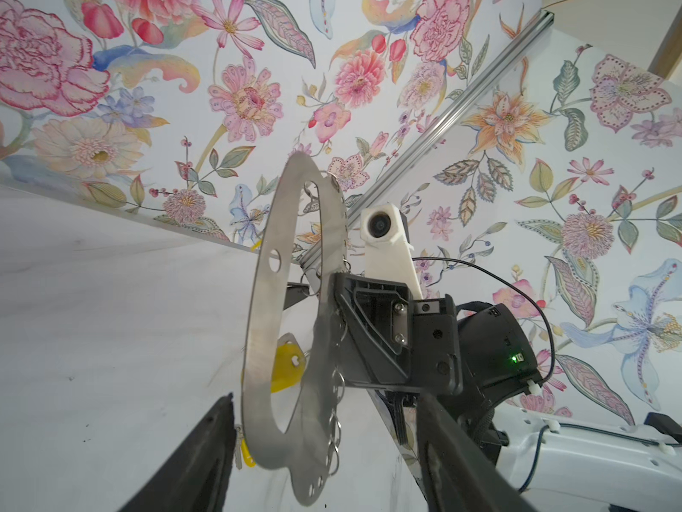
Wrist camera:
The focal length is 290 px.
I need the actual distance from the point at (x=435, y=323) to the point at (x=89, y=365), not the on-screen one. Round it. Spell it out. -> Fifteen inches.
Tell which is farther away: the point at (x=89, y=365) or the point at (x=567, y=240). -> The point at (x=567, y=240).
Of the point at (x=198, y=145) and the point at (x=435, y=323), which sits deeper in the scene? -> The point at (x=198, y=145).
